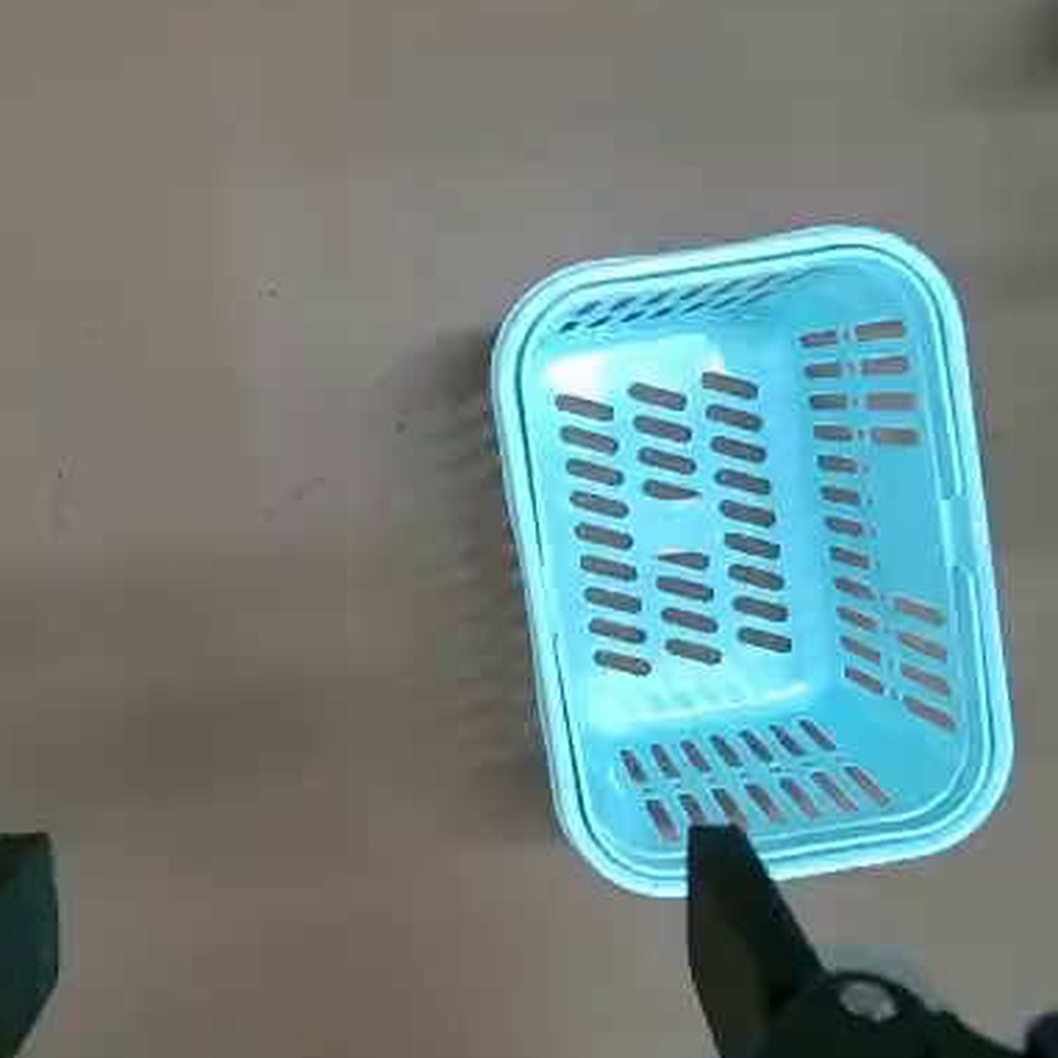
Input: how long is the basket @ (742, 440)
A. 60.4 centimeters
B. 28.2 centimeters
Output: B
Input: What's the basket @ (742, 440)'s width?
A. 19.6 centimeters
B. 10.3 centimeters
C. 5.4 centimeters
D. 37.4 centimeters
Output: A
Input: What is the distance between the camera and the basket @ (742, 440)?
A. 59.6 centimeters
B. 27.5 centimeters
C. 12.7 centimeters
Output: A
